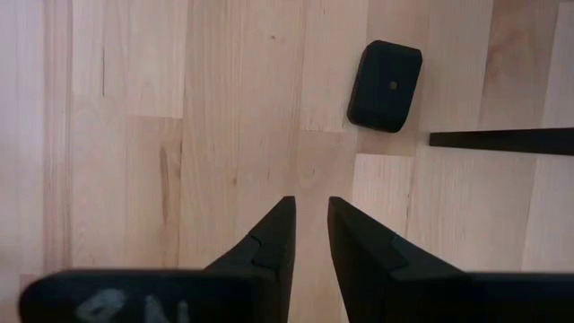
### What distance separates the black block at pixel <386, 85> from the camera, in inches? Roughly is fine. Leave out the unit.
8

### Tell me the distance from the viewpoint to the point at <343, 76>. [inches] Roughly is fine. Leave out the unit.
9

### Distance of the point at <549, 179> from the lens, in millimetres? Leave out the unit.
232

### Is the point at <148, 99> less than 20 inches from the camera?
Yes.

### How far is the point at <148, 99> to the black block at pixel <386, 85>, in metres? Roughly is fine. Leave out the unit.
0.19

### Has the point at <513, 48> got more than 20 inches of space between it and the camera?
No.

